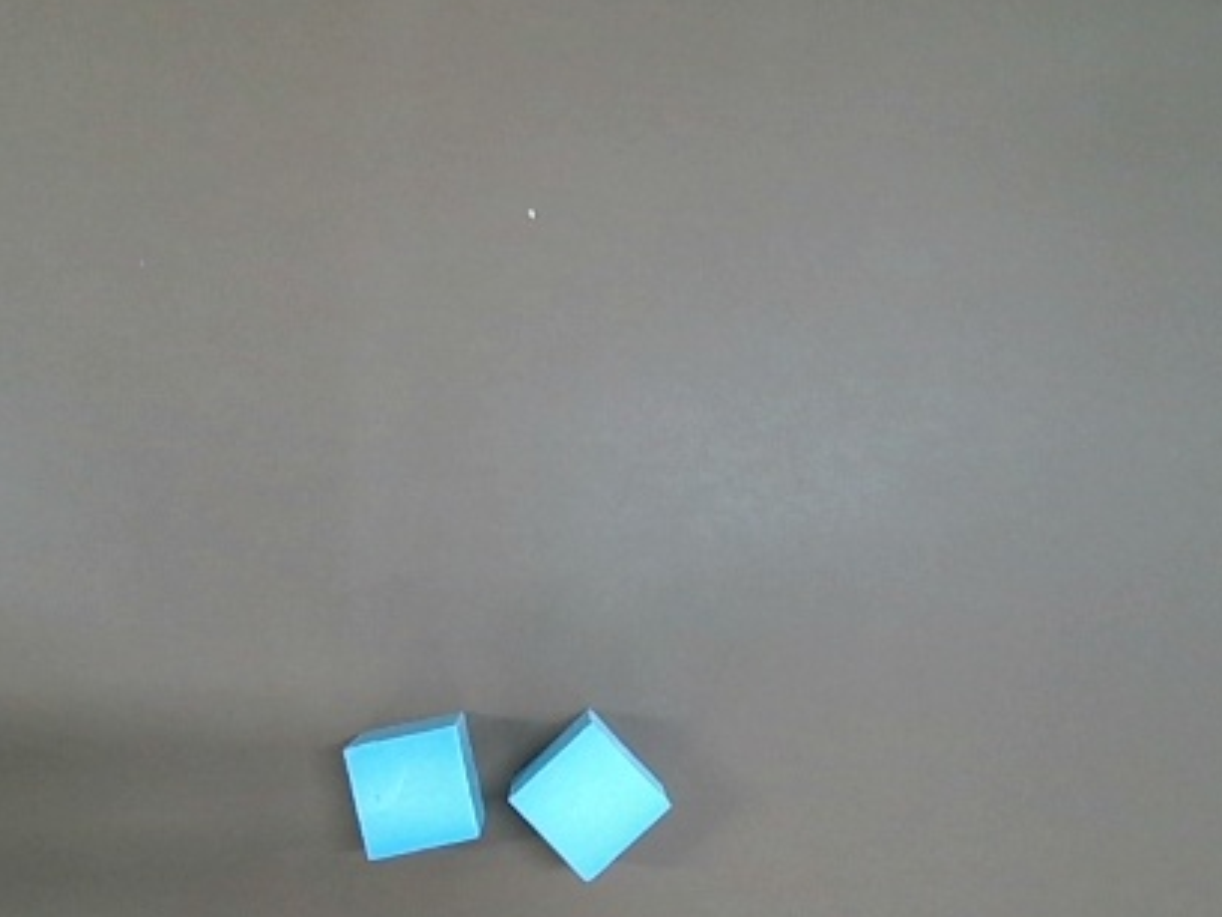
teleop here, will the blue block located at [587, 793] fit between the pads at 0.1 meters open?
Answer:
yes
